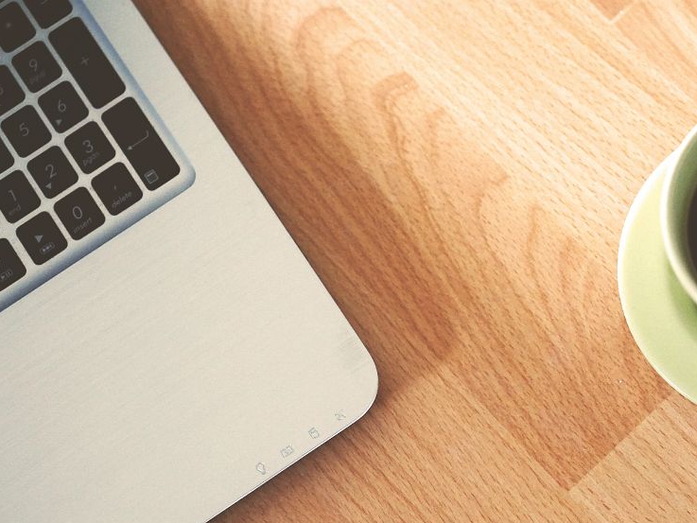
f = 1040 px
What's the end-to-end length of the black keyboard key located at (86, 61)?
roughly 1.4 inches

Tell me if the black keyboard key located at (86, 61) is wider than 1 inch.
no

